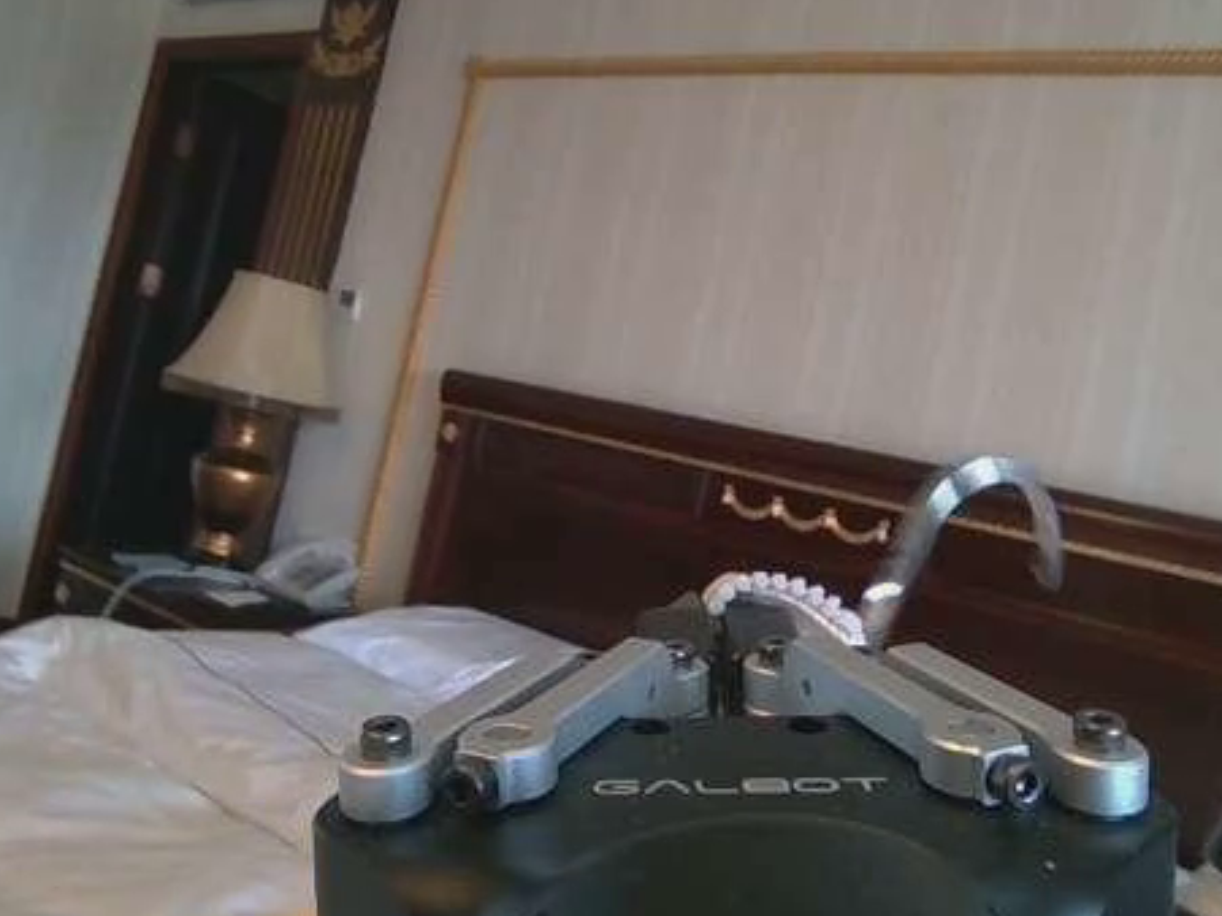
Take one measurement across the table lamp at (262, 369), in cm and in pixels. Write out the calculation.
Physical span ≈ 57.7 cm
Edge pixels: (193, 489), (310, 288)
Span in pixels = √((310 − 193)² + (489 − 288)²) = 233 px
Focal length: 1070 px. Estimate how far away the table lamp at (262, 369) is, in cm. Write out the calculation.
Distance = focal length × physical span ÷ span in pixels = 1070 × 57.7 ÷ 233 = 265.0 cm
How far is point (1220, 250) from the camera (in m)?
1.79
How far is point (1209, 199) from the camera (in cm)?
181.2
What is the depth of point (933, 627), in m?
1.89
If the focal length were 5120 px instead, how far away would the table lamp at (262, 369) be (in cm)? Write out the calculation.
Distance = focal length × physical span ÷ span in pixels = 5120 × 57.7 ÷ 233 = 1267.9 cm
